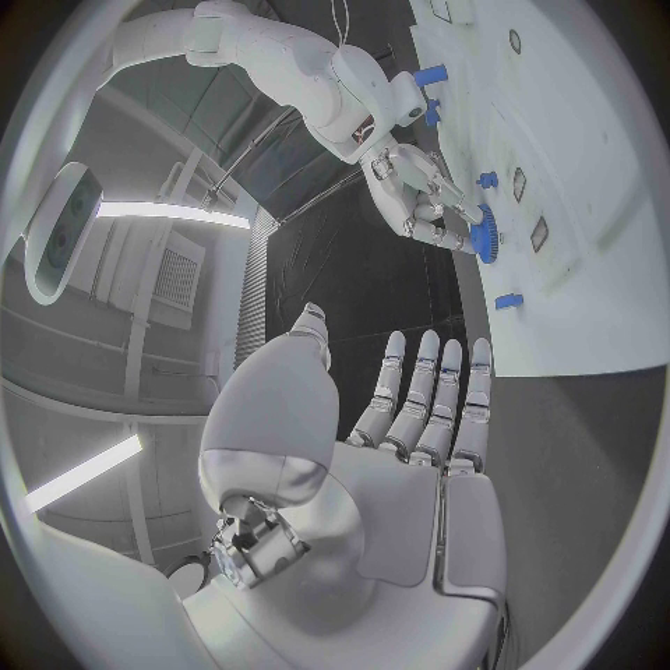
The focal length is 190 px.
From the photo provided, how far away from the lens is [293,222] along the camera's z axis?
4.460 ft

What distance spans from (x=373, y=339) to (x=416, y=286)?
290mm

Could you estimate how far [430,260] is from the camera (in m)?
0.756

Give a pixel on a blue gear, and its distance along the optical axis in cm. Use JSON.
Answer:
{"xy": [486, 235], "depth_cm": 15.8}

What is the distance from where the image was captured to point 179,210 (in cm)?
110.4

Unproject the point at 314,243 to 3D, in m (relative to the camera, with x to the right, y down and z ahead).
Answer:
(-0.147, -0.504, 1.204)

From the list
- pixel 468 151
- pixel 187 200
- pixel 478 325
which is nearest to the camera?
pixel 468 151

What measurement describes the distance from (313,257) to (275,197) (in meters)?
0.543

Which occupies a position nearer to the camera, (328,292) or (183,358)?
(328,292)

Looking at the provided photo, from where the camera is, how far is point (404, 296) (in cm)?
83.2

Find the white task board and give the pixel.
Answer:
(586,183)

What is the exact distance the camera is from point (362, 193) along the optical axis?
39.06 inches

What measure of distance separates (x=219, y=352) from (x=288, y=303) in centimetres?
124.7

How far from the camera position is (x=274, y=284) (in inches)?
57.82

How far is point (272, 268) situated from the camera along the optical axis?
1497 mm

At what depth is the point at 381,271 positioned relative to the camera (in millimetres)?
905

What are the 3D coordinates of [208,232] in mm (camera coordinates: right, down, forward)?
(-1694, -1117, 2025)

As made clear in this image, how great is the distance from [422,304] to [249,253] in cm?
188.2

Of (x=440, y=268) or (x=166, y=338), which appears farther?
(x=166, y=338)
